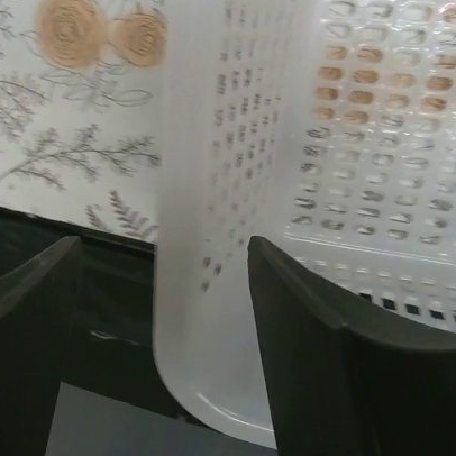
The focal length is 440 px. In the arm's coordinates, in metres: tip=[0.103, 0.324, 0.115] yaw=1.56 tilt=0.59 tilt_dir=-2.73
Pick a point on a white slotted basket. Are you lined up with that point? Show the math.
White slotted basket: pixel (345, 107)
Going straight down, the gripper lands at: (214, 167)
Error right in the image ≈ 0.063 m
Error up in the image ≈ 0.036 m
Image right, in the arm's axes = (cos(yaw), sin(yaw)) = (cos(1.56), sin(1.56)) = (0.011, 1.000)
Image up, in the arm's axes = (-sin(yaw), cos(yaw)) = (-1.000, 0.011)
Move = error right × image right + error up × image up = 0.063 × (0.011, 1.000) + 0.036 × (-1.000, 0.011) = (-0.035, 0.063) m
Target = tip + move = (0.103, 0.324) + (-0.035, 0.063) = (0.068, 0.387) m
Distance to move = √((-0.035)² + 0.063²) = 0.072 m
Lined up (within 0.02 m)? 0.072 ≥ 0.02, so no
